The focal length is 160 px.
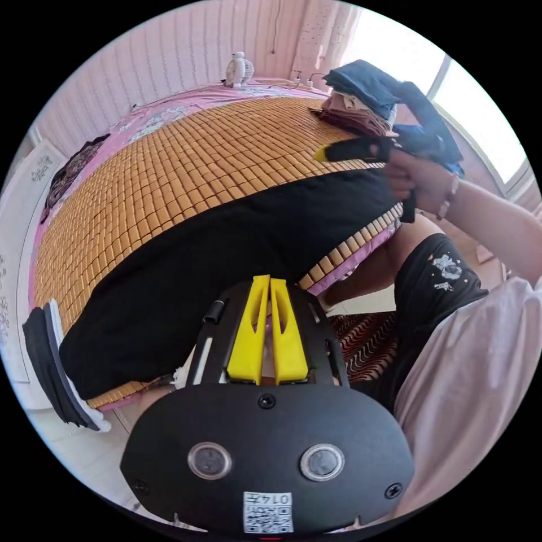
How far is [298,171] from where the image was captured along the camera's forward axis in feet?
1.011

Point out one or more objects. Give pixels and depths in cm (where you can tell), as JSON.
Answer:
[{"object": "striped rug", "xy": [366, 345], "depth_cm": 30.4}, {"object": "bamboo mat", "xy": [192, 164], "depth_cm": 29.6}, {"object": "black pants", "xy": [226, 248], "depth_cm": 23.6}, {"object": "small fan", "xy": [236, 63]}]

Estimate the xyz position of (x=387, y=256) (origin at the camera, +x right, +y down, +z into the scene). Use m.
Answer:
(0.329, -0.058, 0.386)

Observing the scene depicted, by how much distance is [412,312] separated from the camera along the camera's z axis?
214 millimetres

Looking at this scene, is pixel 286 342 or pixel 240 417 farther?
pixel 286 342

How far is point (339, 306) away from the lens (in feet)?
2.512

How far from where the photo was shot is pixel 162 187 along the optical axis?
0.268 m

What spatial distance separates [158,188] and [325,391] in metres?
0.430

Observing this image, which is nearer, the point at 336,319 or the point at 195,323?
the point at 195,323

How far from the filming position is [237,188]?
0.915ft

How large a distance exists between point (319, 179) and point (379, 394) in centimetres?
41.9

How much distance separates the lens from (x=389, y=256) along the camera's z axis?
37.4 cm

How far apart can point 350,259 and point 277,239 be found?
0.477ft

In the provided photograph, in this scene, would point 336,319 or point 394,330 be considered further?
point 336,319

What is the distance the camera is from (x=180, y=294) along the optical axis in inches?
8.32

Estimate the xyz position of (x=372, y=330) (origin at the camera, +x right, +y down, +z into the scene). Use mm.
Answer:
(249, 134, 337)

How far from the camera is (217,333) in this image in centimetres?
7.5

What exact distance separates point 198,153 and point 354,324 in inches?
25.86
